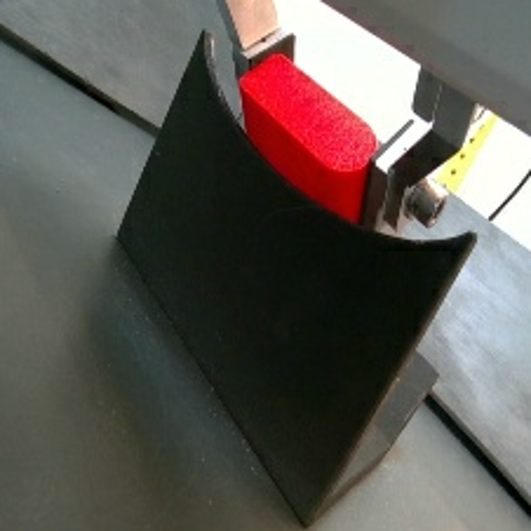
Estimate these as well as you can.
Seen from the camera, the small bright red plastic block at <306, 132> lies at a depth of 11.3 cm.
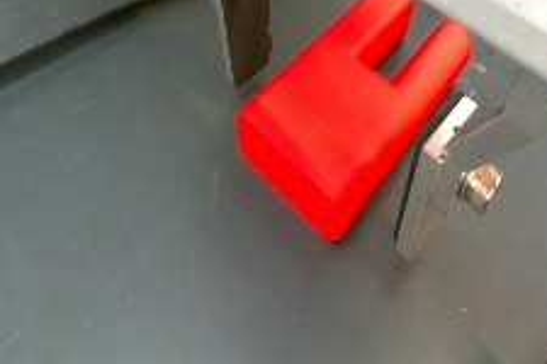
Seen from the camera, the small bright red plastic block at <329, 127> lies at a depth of 14.0 cm.
